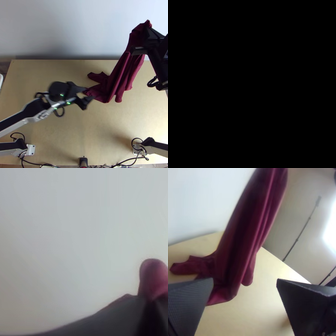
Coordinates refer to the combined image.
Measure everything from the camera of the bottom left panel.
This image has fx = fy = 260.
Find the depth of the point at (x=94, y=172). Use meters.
0.572
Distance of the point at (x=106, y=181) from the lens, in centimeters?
56.3
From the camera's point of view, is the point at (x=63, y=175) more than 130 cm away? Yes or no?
No
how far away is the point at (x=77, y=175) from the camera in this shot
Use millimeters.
591
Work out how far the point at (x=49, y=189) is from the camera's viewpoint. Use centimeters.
62.8
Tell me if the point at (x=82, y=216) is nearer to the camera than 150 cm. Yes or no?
Yes
